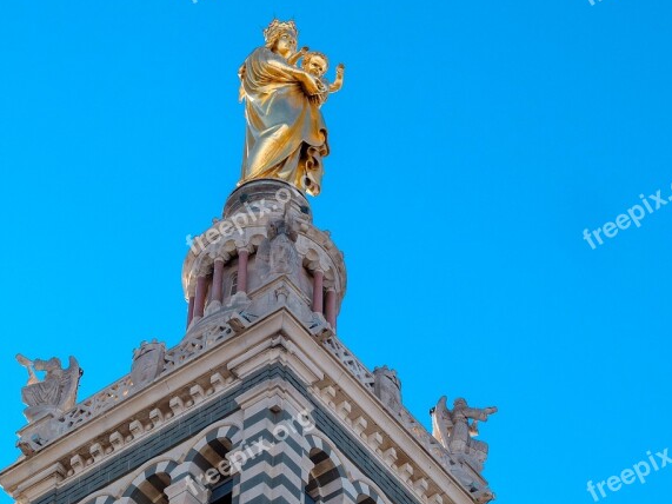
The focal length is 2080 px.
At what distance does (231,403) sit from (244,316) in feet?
8.26

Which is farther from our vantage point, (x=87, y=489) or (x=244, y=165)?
(x=244, y=165)

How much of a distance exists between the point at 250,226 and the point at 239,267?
160 centimetres

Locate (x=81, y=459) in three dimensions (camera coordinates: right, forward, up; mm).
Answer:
(-5467, 44597, -4469)

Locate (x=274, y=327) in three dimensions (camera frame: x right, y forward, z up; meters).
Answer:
(-1.30, 44.14, -1.61)

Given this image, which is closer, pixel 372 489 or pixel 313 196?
pixel 372 489

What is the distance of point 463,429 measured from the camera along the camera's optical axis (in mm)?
48377

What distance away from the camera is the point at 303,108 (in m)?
56.0

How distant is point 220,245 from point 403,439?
336 inches

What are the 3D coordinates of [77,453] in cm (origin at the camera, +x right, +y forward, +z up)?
(-558, 4469, -435)

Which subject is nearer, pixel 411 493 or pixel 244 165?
pixel 411 493

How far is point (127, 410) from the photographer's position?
4453 cm

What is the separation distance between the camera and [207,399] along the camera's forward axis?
43.9 metres

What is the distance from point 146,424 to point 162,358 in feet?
6.29

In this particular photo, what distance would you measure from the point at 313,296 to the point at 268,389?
25.8 ft

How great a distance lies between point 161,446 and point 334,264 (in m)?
9.85

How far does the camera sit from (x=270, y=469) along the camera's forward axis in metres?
41.0

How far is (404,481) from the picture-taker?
4487 cm

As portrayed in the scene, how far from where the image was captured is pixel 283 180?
54.2 m

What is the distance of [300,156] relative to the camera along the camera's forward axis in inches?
2182

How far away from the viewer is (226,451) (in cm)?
4277
